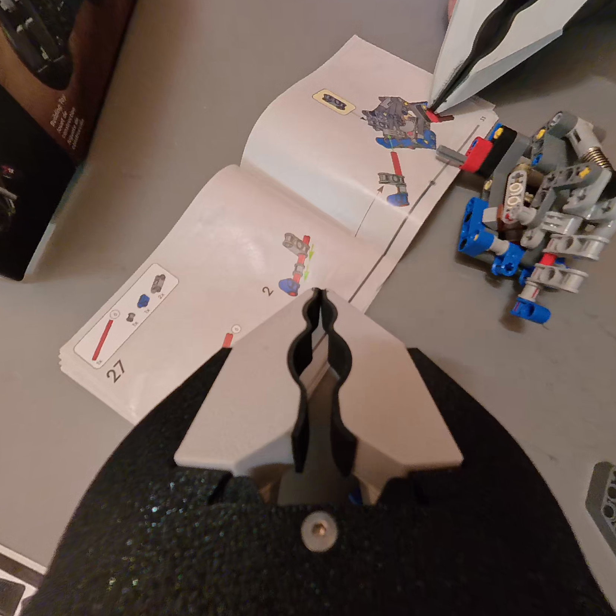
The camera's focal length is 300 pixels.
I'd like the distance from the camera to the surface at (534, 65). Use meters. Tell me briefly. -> The distance between the lens and the surface at (534, 65) is 0.204 meters.
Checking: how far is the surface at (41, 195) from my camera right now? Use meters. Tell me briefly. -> The distance from the camera to the surface at (41, 195) is 0.156 meters.
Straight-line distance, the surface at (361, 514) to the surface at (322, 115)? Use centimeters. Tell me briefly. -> The surface at (361, 514) and the surface at (322, 115) sit about 18.2 centimeters from each other.
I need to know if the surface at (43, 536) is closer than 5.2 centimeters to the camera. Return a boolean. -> false
